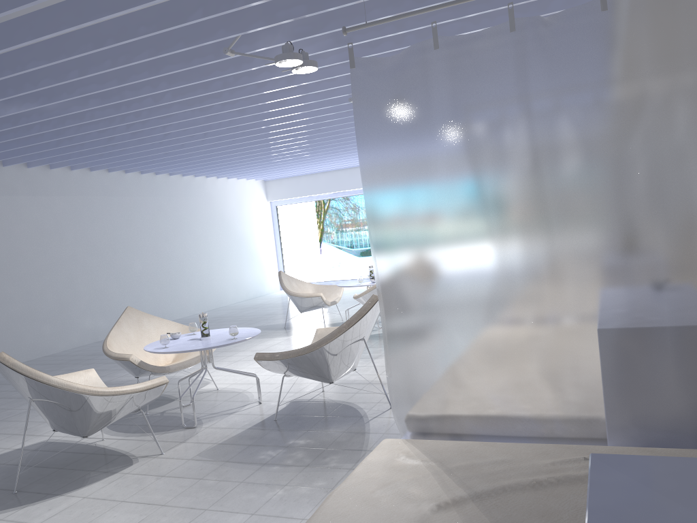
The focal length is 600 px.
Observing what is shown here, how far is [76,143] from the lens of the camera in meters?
6.57

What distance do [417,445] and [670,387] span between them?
2.88 feet

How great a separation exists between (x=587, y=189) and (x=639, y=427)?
83cm

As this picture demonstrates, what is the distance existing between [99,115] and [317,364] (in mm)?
3340

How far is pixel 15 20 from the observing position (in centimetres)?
343

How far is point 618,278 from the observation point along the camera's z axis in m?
2.04

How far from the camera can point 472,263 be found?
87.8 inches

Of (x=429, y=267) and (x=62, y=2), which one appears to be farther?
(x=62, y=2)

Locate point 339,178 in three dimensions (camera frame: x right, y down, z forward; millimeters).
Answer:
(-178, -1744, 12629)

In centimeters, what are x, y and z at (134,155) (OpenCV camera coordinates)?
(-285, -141, 804)

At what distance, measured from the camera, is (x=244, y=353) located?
21.3 feet

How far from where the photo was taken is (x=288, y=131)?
7.51 meters

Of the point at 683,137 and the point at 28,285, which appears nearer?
the point at 683,137

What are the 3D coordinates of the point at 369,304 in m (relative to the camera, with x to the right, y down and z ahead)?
(0.14, 0.28, 3.89)

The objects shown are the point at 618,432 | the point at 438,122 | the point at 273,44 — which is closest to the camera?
the point at 618,432

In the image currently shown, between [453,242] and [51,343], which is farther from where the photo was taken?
[51,343]

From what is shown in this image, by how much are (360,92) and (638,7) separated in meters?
0.99

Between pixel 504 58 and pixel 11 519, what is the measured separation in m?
3.02

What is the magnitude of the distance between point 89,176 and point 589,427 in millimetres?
8326

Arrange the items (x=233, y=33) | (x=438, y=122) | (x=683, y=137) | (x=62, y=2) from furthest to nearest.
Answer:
(x=233, y=33)
(x=62, y=2)
(x=438, y=122)
(x=683, y=137)

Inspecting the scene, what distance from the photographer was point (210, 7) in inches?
131

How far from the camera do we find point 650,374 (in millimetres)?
2047

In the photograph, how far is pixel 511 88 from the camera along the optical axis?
2130mm
